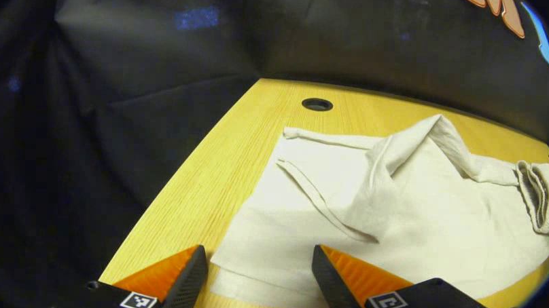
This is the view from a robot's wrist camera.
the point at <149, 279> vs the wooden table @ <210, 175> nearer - The point at <149, 279>
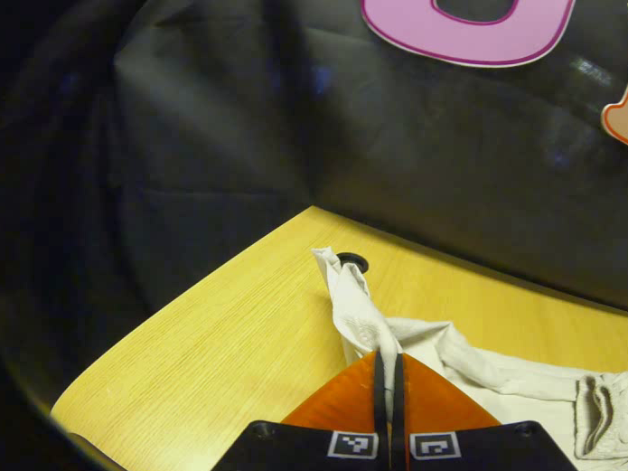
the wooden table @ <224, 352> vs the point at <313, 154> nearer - The wooden table @ <224, 352>
